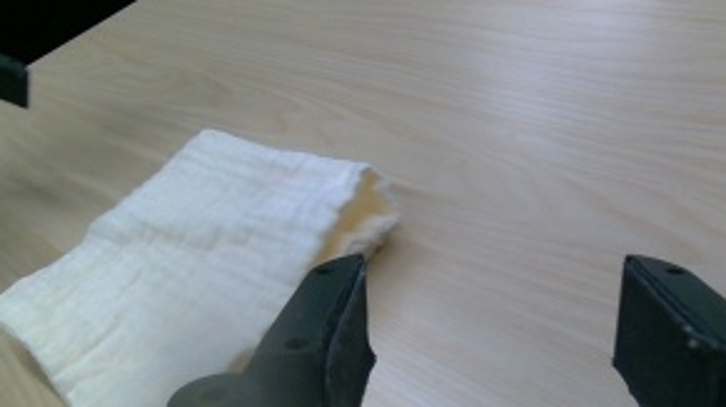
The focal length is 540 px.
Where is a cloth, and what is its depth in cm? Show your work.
Location: (148, 313)
Edges: (54, 387), (330, 161)
Span in pixels = √((330 - 54)² + (387 - 161)²) = 357 px
Actual span ≈ 13.8 cm
Depth = focal length · actual span / span in pixels = 540 · 13.8 / 357 = 20.9 cm
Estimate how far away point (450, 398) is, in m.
0.182
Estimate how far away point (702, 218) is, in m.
0.209
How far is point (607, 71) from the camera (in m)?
0.287
